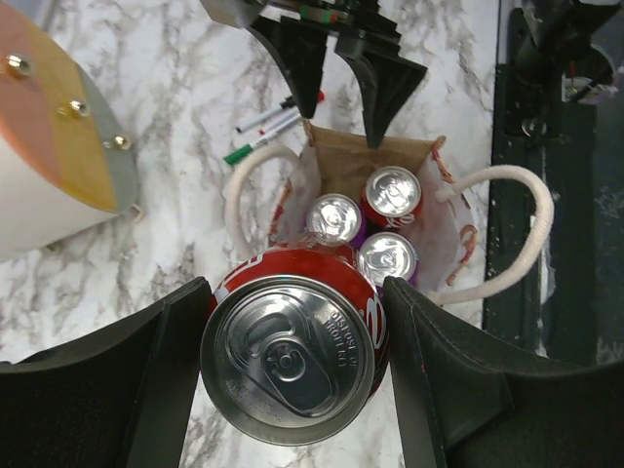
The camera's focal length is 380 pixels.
camera depth of the spot at (383,302) - 14 centimetres
farther target (the spot at (551,240), the spot at (146,49)) - the spot at (146,49)
the spot at (315,217) depth - 39 centimetres
camera distance the spot at (364,410) minus the spot at (330,269) - 32 centimetres
depth reading for the spot at (524,157) - 50 centimetres
